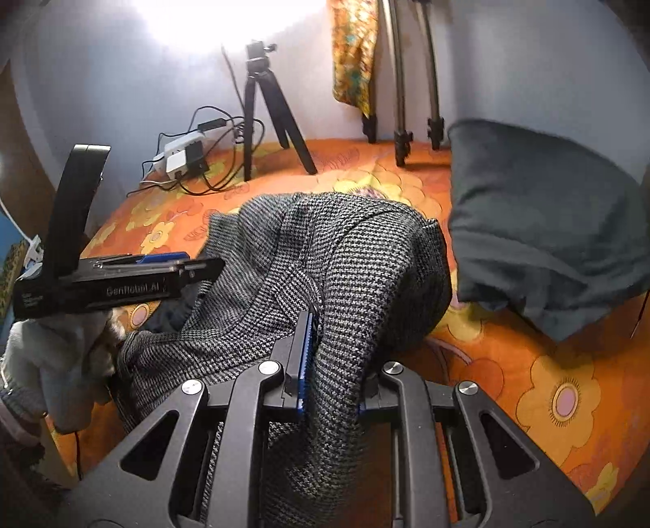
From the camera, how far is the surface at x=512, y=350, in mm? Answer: 138
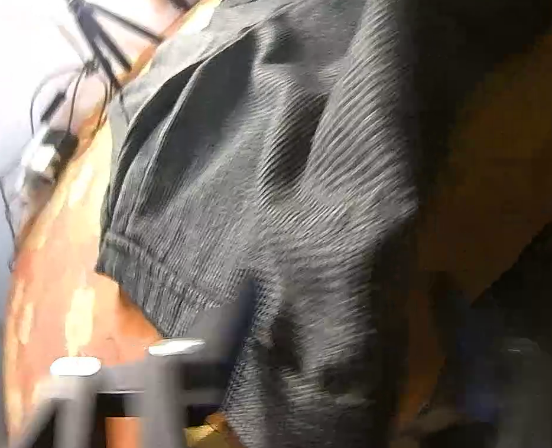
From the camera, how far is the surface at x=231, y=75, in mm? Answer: 227
